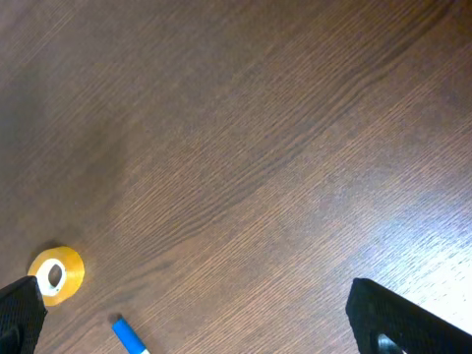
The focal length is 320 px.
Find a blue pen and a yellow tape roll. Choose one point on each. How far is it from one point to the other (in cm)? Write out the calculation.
Blue pen: pixel (127, 339), depth: about 30.9 cm
Yellow tape roll: pixel (61, 256), depth: about 32.0 cm
Gap in the image plane: about 10.4 cm
Depth gap = 32.0 - 30.9 = 1.1 cm
Total distance = sqrt(gap in the image plane^2 + depth gap^2) = sqrt(10.4^2 + 1.1^2) = 10.5 cm
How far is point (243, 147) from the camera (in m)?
0.310
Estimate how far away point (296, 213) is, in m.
0.298
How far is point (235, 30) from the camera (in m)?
0.318
